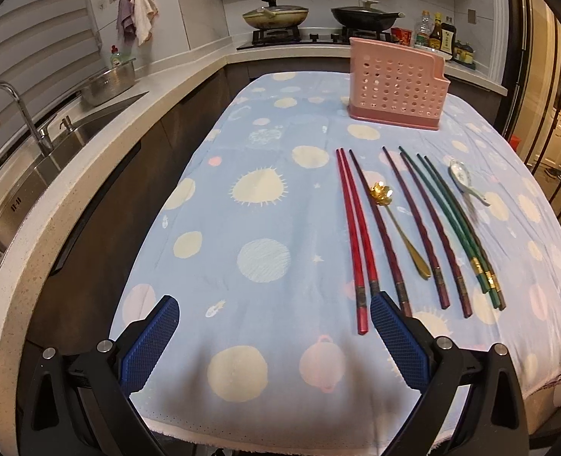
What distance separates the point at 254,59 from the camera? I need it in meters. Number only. 0.726
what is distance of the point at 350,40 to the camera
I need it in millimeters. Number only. 278
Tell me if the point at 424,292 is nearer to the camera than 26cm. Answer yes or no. Yes.
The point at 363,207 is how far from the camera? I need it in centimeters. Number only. 23.8
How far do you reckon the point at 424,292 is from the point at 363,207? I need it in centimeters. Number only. 10.9
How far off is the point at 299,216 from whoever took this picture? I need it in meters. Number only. 0.237
